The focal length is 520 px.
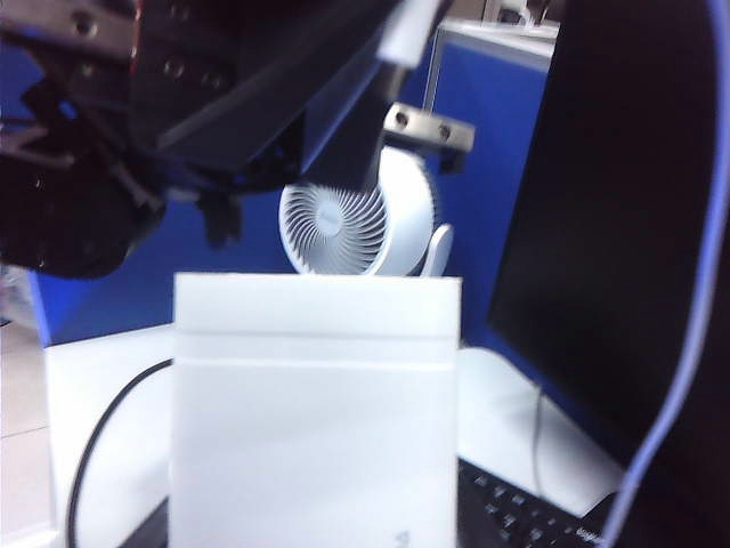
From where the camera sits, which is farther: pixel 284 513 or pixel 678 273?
pixel 678 273

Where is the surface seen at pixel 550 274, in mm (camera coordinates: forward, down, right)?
(486, 2, 167)

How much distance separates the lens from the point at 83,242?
24.5 centimetres

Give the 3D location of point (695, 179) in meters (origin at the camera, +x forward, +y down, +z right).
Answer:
(0.358, -0.063, 0.222)

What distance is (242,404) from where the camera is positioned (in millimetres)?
89

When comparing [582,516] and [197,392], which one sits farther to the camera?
[582,516]

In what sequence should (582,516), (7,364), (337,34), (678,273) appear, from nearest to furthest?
(337,34) → (678,273) → (582,516) → (7,364)

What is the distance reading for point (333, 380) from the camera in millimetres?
91

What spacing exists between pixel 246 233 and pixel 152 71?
0.660m

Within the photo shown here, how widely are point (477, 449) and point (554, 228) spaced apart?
0.311 meters

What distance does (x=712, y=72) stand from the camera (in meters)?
0.333

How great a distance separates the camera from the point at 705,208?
357 millimetres

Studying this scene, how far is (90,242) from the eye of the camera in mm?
246

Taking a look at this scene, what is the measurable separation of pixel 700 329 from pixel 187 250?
629mm

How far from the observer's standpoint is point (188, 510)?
3.35 inches

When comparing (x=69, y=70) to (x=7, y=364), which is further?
(x=7, y=364)

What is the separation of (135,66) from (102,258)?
0.453 feet

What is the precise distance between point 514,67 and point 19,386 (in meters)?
1.529

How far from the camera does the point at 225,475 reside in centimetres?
8.7

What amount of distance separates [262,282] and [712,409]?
0.409m

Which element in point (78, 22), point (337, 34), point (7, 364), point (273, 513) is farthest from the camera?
point (7, 364)

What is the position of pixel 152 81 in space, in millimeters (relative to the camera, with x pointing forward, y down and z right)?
(146, -53, -61)

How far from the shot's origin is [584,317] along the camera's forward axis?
46.6cm
